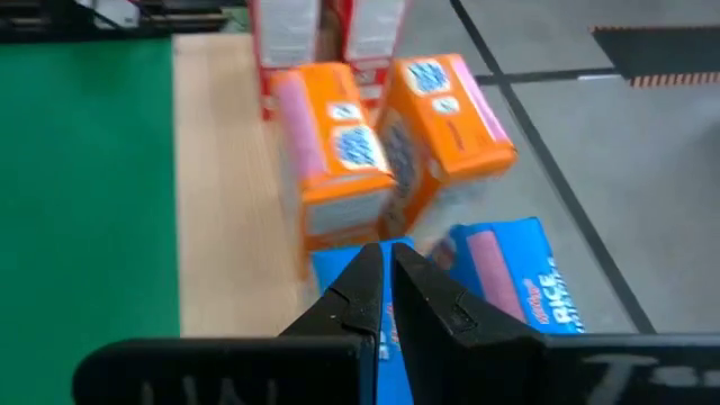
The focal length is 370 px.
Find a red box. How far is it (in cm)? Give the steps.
Position in the image: (286, 18)
Edges: (255, 59), (314, 59)
Apparent span = 314 - 255 = 59 px
Real span ~ 4.0 cm
Distance = focal length * real span / apparent span = 370 * 4.0 / 59 = 25.1 cm
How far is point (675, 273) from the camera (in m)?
1.41
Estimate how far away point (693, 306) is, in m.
1.35
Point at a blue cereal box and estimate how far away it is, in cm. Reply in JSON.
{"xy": [493, 257], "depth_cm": 14.2}
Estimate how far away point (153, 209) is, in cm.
41.4
